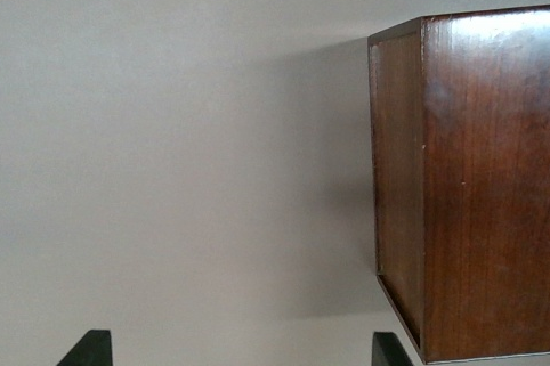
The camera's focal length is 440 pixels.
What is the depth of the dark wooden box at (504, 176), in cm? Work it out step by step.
True span ~ 34.5 cm
Edges: (498, 10), (511, 355)
Span in the image = sqrt((511 - 498)**2 + (355 - 10)**2) = 345 px
Distance from the camera = focal length * true span / span in the image = 440 * 34.5 / 345 = 44.0 cm
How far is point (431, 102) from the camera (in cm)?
39.8
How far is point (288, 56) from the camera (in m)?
0.59
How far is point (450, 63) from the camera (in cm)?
39.0
